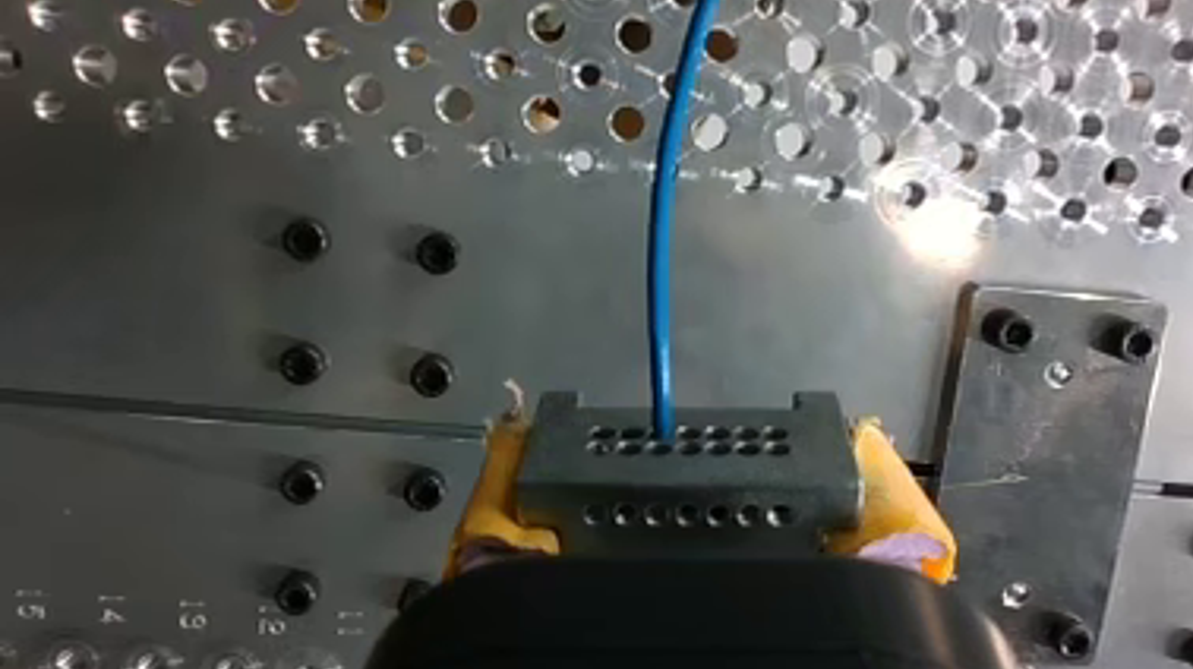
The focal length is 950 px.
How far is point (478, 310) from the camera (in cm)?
23.1
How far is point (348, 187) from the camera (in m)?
0.223
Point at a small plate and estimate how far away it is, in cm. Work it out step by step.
Pixel: (1049, 443)
Edges: (933, 449), (1131, 489)
Size in the image = √((1131 − 933)² + (489 − 449)²) = 202 px
Actual size ≈ 5.2 cm
Distance = focal length × actual size / size in the image = 950 × 5.2 / 202 = 24.5 cm
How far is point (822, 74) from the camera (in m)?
0.223
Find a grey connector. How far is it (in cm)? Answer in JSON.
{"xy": [686, 449], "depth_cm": 11.7}
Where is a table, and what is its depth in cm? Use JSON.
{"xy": [190, 285], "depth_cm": 22.6}
